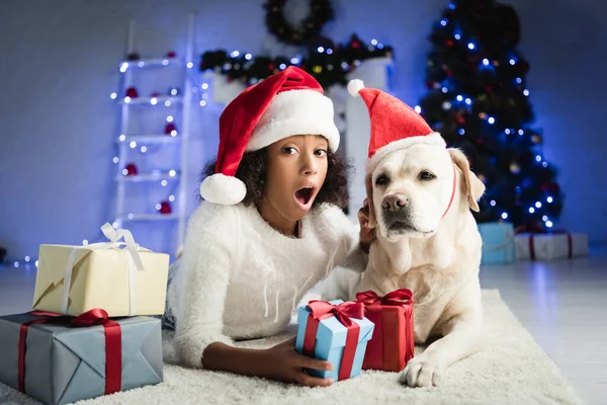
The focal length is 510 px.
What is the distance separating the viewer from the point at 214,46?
573cm

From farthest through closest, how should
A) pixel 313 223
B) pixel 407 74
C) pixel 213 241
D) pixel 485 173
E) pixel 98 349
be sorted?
pixel 407 74 → pixel 485 173 → pixel 313 223 → pixel 213 241 → pixel 98 349

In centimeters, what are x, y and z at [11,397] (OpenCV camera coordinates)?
(-62, 41, 107)

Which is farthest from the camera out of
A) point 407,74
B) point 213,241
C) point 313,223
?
point 407,74

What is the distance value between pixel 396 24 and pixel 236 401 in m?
5.09

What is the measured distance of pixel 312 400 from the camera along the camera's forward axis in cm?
100

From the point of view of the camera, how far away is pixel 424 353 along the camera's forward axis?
48.0 inches

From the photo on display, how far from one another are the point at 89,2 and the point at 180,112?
1.90m

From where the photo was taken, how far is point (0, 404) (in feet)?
3.34

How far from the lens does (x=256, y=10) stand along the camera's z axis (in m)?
5.69

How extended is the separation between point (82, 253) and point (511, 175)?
423cm

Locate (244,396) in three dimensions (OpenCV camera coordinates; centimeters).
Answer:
(-12, 40, 104)

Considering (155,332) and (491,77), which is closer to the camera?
(155,332)

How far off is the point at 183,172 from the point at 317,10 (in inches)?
87.4

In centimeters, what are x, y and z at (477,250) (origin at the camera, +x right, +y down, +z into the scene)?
(53, 15, 155)

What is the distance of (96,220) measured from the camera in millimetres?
5770

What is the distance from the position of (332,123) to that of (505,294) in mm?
1524

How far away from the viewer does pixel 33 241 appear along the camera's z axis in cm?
589

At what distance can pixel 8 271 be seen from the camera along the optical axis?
4570 mm

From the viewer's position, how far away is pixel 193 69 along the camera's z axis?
18.4 ft

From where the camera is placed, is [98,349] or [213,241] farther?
[213,241]

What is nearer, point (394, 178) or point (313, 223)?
point (394, 178)

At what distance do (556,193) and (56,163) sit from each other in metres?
5.40
